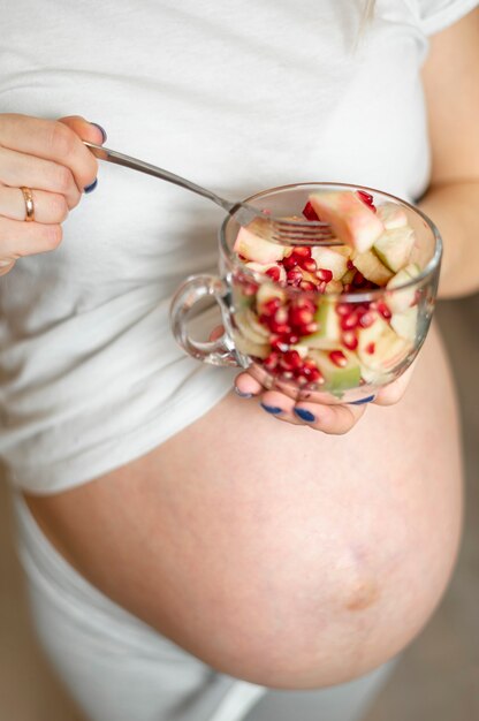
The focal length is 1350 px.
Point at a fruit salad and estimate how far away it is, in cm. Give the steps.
Position in the image: (329, 298)
Edges: (265, 370), (405, 215)
Size in the image = sqrt((405 - 265)^2 + (370 - 215)^2) = 209 px
Real size: about 10.4 cm
Depth = focal length * real size / size in the image = 1350 * 10.4 / 209 = 67.2 cm
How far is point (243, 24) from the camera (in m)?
0.800
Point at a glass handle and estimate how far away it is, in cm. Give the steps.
Position in the image: (183, 311)
Edges: (190, 276), (215, 364)
Size in the image = sqrt((215 - 190)^2 + (364 - 276)^2) = 91 px
Real size: about 4.8 cm
Depth = focal length * real size / size in the image = 1350 * 4.8 / 91 = 71.2 cm
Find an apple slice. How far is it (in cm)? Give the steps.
Position in the image: (348, 218)
Edges: (314, 192), (377, 238)
Size in the image = sqrt((377 - 314)^2 + (238 - 192)^2) = 78 px
Real size: about 3.9 cm
Depth = focal length * real size / size in the image = 1350 * 3.9 / 78 = 67.5 cm
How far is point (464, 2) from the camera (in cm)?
84.0
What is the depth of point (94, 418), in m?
0.830
